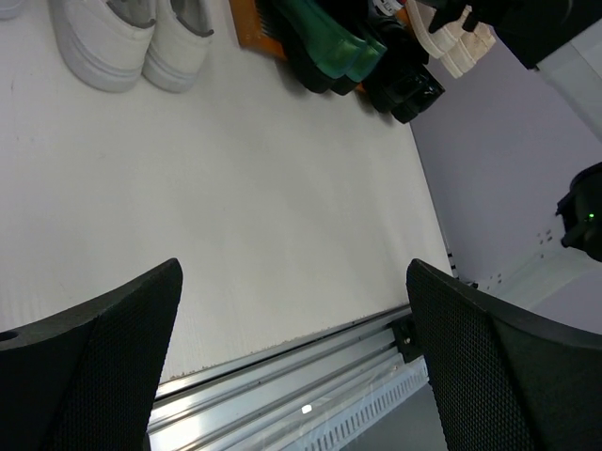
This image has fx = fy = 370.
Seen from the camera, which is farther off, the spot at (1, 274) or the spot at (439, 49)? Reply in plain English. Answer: My answer is the spot at (439, 49).
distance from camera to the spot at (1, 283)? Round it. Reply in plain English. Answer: 27cm or so.
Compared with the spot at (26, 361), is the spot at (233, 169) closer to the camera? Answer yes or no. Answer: No
